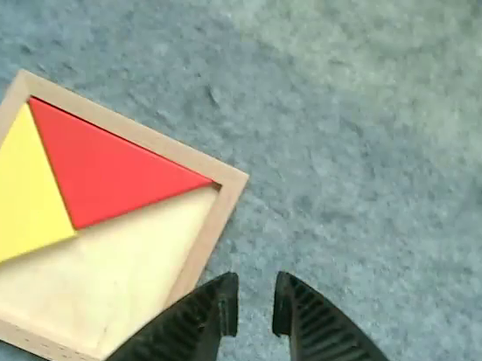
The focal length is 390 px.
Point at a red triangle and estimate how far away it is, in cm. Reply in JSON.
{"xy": [108, 177], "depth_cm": 18.7}
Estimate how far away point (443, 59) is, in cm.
21.2
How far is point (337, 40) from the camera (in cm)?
20.8
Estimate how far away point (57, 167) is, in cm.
18.5
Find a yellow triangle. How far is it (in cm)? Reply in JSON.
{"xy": [21, 216], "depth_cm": 18.3}
